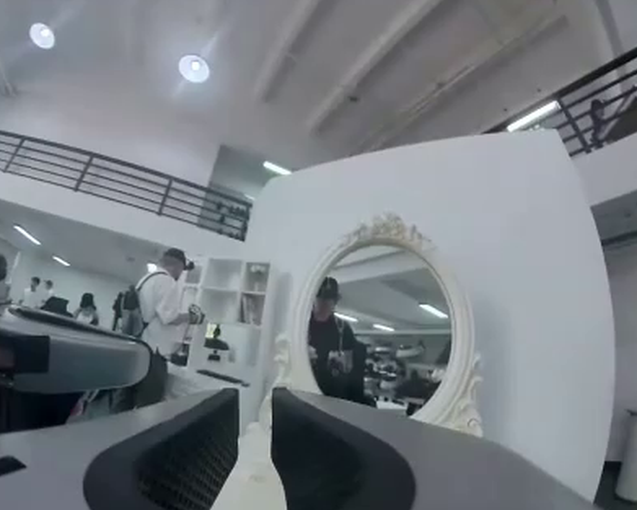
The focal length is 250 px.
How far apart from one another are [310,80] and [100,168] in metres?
4.334

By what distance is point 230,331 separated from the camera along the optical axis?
231.5cm

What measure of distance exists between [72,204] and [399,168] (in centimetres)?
433.4

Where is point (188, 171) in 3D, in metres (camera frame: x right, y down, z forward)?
(-2.286, -1.549, 3.896)

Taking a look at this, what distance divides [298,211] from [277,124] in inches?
144.46

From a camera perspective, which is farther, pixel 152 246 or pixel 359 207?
pixel 152 246

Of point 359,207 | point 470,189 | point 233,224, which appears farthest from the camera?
point 233,224

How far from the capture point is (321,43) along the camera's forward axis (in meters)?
3.872

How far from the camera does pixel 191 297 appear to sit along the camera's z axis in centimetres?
238.8

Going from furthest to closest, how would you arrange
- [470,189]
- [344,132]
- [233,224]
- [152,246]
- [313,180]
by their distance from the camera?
[344,132] → [233,224] → [152,246] → [313,180] → [470,189]

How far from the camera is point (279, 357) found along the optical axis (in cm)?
74.8

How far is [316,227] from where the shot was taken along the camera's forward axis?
6.911 feet

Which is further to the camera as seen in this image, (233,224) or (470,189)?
(233,224)

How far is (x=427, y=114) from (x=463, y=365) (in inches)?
225.98

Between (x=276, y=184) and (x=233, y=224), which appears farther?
(x=233, y=224)

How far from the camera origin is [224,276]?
2456 millimetres

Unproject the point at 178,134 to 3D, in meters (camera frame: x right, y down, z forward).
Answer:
(-2.531, -2.348, 3.884)

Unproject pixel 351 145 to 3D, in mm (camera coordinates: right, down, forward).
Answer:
(875, -2699, 5988)

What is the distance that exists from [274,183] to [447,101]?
398.7 centimetres

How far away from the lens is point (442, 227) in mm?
1093

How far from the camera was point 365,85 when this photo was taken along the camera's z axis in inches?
179.45

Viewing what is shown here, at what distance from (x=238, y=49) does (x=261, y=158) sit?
2.177 metres

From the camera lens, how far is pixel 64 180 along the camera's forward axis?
251.7 centimetres
